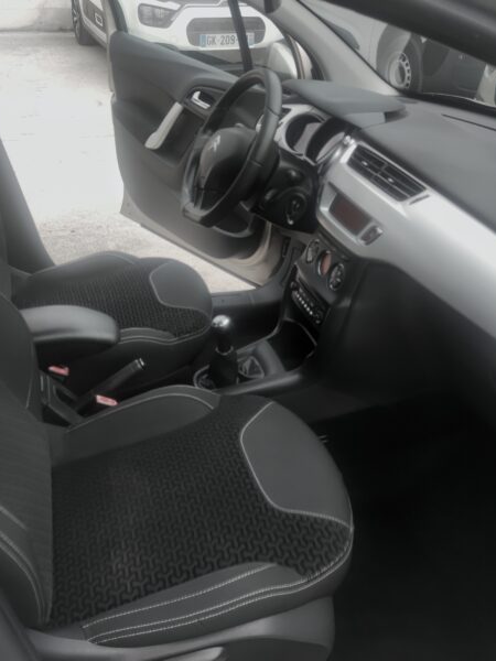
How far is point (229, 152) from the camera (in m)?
1.34
